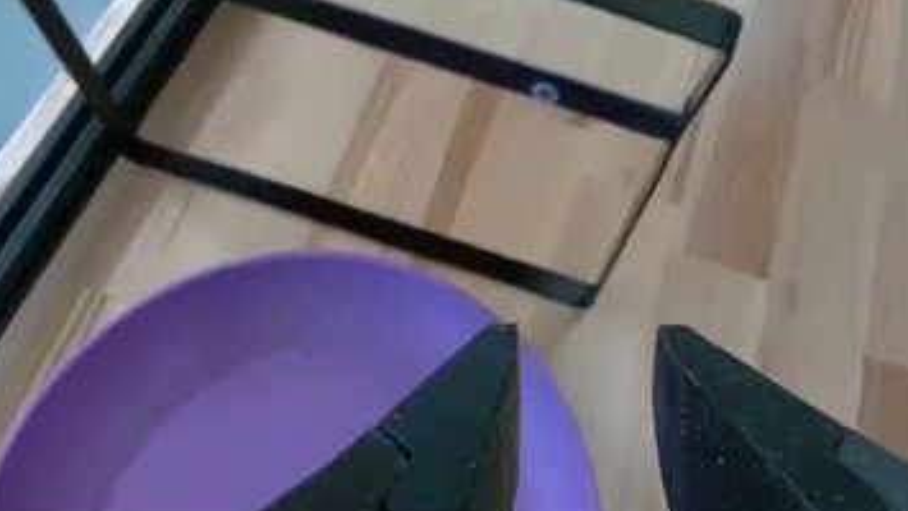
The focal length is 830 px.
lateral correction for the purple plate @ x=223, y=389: Left.
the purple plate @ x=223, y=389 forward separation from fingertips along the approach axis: 6.5 inches.
